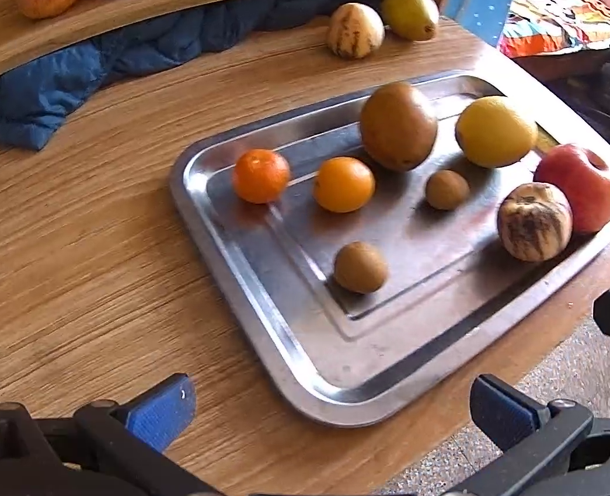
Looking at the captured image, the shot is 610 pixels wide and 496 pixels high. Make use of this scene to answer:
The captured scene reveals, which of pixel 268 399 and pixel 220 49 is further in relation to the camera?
pixel 220 49

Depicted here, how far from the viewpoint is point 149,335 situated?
0.21 metres

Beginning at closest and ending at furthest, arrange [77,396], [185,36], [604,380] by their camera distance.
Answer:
[77,396], [185,36], [604,380]

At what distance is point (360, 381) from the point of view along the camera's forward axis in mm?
209

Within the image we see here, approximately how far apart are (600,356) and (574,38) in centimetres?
118.3

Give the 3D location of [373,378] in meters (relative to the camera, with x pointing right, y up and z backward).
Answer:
(0.035, -0.066, -0.210)

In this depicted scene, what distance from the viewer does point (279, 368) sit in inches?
7.70

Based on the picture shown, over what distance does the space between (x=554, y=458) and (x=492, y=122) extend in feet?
0.83

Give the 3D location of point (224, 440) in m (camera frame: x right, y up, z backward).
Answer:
(-0.039, -0.090, -0.187)

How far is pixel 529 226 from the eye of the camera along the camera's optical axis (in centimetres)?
22.4

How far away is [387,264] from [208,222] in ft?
0.35

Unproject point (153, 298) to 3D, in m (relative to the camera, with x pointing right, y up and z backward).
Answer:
(-0.083, -0.027, -0.226)

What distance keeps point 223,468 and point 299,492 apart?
37mm

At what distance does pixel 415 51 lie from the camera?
39.9 centimetres

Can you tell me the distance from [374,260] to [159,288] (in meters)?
0.12

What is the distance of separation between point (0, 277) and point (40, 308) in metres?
0.04

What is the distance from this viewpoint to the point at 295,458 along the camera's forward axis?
0.607 feet

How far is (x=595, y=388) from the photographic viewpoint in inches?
37.28

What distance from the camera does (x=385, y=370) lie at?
21.3cm

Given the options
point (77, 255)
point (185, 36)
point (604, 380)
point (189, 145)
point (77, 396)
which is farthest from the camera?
point (604, 380)

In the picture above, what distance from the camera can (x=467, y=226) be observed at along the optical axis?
27.1 centimetres

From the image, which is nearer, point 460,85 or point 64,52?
point 64,52

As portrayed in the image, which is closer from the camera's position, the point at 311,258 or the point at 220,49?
the point at 311,258
